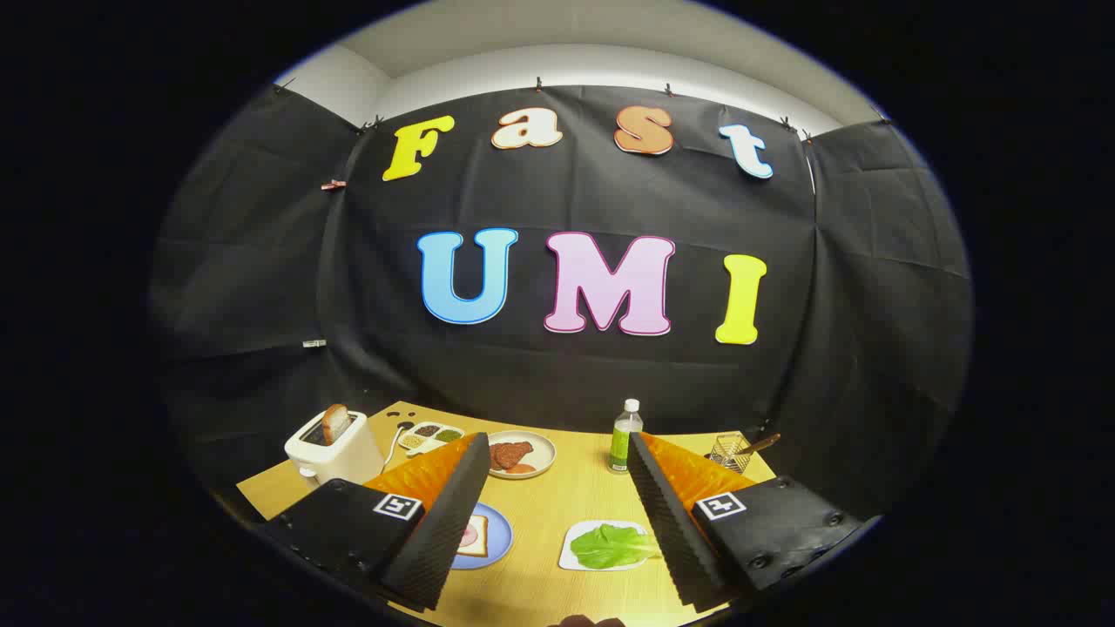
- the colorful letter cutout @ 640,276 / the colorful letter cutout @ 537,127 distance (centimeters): 68.7
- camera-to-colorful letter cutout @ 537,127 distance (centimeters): 74.2
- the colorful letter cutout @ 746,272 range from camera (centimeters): 74.2
